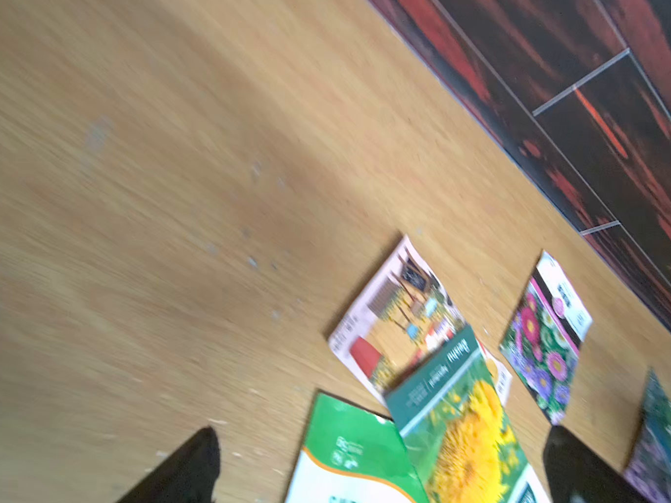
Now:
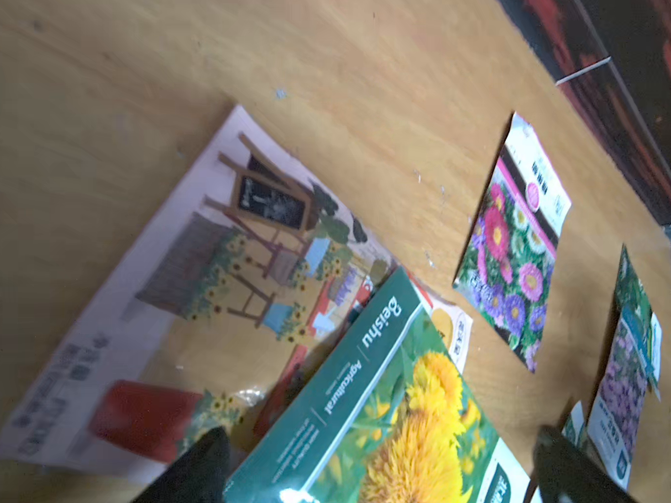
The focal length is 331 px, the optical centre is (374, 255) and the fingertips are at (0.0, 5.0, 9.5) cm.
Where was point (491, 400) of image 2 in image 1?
[524, 437]
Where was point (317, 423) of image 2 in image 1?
[425, 387]
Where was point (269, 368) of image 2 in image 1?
[405, 353]
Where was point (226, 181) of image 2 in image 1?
[398, 265]
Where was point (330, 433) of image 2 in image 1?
[431, 395]
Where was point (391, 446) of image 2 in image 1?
[459, 424]
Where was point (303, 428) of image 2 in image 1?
[419, 386]
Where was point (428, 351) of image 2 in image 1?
[482, 379]
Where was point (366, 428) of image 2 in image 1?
[447, 404]
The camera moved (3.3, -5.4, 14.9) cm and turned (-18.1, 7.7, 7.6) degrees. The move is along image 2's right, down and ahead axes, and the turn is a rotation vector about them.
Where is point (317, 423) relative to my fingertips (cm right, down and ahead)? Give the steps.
In image 1: (425, 387)
Lens distortion: small
Without the rotation = (425, 387) rotated by (18.1, -7.7, -7.6) degrees = (387, 271)
Parallax in y = 271 - 423 = -152 px
Pixels from centre = 271 - 255 = 16 px
Depth = (focal length * move down - pixels from centre * move ahead) / parallax = (331 * (-5.4) - 16 * 14.9) / (-152) = (-1787.4 - 238.4) / (-152) = -2025.8 / (-152) = 13.3 cm
Right of the camera ~ -2.3 cm
Down from the camera ~ 6.4 cm
From the fingertips = (right, down, depth) - fingertips = (-2.3, 6.4, 13.3) - (0.0, 5.0, 9.5) = (-2.3, 1.4, 3.8) cm
Between the fingers? no
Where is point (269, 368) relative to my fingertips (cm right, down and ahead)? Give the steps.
In image 1: (405, 353)
Lens distortion: small
Without the rotation = (405, 353) rotated by (18.1, -7.7, -7.6) degrees = (365, 244)
Parallax in y = 244 - 368 = -124 px
Pixels from centre = 244 - 255 = -11 px
Depth = (focal length * move down - pixels from centre * move ahead) / parallax = (331 * (-5.4) - (-11) * 14.9) / (-124) = (-1787.4 - (-163.9)) / (-124) = -1623.5 / (-124) = 13.1 cm
Right of the camera ~ -4.2 cm
Down from the camera ~ 4.2 cm
From the fingertips = (right, down, depth) - fingertips = (-4.2, 4.2, 13.1) - (0.0, 5.0, 9.5) = (-4.2, -0.8, 3.6) cm
Between the fingers? no
